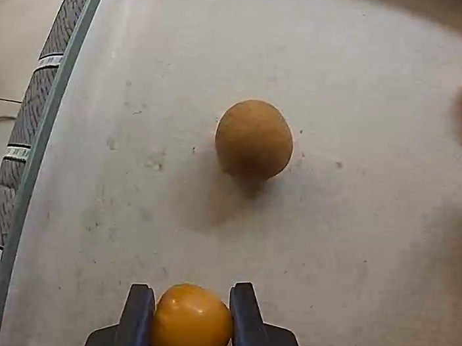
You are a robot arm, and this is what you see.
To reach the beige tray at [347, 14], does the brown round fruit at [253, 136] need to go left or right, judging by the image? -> Right
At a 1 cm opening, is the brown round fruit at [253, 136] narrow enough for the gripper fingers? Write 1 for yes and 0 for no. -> 0
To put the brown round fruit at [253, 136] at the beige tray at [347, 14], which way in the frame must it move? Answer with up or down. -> Up
